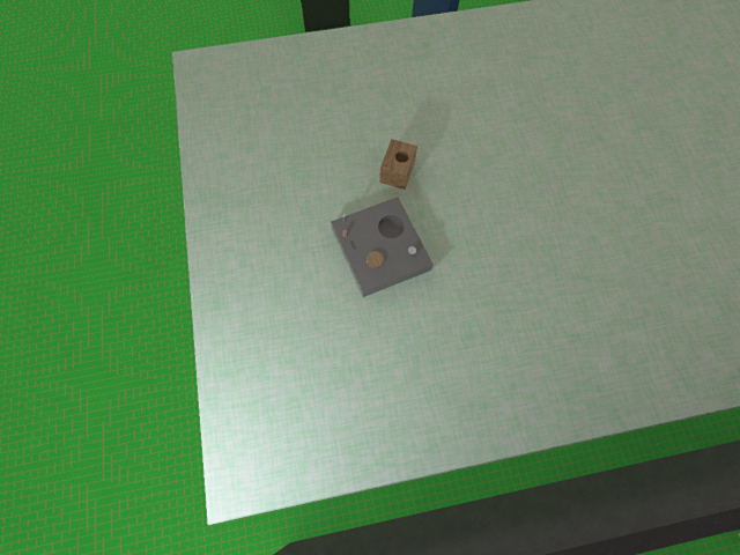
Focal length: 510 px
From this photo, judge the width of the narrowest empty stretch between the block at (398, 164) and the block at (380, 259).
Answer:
~3.6 centimetres
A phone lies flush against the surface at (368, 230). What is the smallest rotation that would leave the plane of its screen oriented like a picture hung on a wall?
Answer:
~90 degrees
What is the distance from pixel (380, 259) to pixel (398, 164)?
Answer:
~19.6 centimetres
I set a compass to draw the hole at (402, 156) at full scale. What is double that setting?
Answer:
~2.7 centimetres
